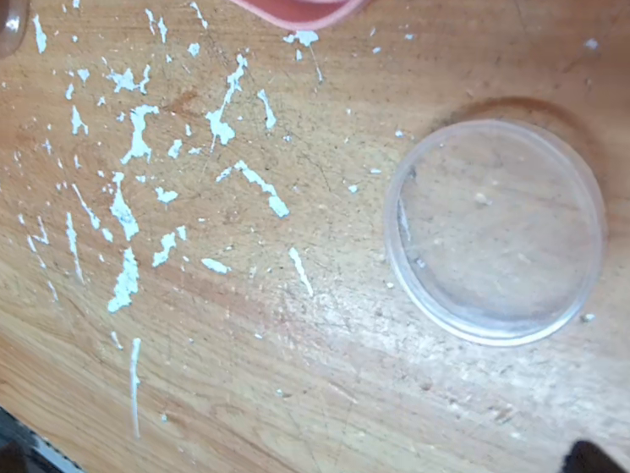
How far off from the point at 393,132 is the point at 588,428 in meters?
0.103

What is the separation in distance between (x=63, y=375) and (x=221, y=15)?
0.733ft

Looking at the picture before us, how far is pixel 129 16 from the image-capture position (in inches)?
10.25

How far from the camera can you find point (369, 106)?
20.0 cm

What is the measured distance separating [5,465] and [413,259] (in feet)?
0.455

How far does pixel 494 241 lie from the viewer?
7.25 inches

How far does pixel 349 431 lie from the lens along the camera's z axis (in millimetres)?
232

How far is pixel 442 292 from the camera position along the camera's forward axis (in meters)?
0.198

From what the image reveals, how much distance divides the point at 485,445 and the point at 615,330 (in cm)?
5.7

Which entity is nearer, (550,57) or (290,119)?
(550,57)

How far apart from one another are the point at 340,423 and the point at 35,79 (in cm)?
24.0

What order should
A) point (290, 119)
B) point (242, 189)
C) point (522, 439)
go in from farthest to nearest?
point (242, 189)
point (290, 119)
point (522, 439)

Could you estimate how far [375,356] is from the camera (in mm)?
219

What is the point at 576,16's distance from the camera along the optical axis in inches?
6.27

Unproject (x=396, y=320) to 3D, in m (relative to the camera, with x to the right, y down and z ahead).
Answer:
(0.029, 0.026, 0.212)

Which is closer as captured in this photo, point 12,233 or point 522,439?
point 522,439

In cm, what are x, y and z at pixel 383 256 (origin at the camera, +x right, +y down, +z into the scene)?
(2.4, 0.5, 20.9)

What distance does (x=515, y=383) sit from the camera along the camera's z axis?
19.2 centimetres

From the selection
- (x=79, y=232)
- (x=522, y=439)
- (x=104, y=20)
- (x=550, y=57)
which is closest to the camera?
(x=550, y=57)

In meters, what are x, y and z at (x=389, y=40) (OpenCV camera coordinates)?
(0.026, -0.064, 0.191)

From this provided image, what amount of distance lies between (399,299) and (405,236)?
2.2 cm

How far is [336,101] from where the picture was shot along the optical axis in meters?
0.208
